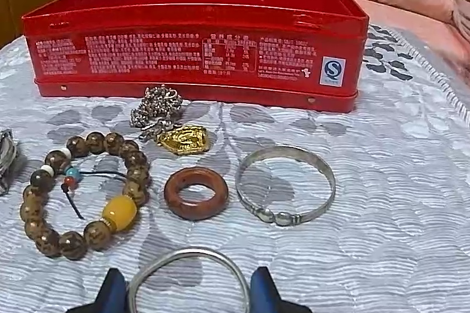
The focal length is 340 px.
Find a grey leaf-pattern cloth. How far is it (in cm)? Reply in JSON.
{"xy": [428, 256], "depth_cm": 12.3}
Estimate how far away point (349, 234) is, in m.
0.137
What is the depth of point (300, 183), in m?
0.163
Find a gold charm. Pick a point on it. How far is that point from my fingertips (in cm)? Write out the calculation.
Where the fingertips would meet: at (192, 289), depth: about 12.9 cm
Gold charm: at (186, 140), depth: about 18.3 cm
Forward = object depth - fingertip depth = 18.3 - 12.9 = 5.4 cm
Right of the fingertips: about -0.3 cm
Down from the fingertips: about -6.6 cm
Distance = sqrt(forward^2 + right^2 + down^2) = sqrt(5.4^2 + (-0.3)^2 + (-6.6)^2) = 8.5 cm
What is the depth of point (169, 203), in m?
0.152
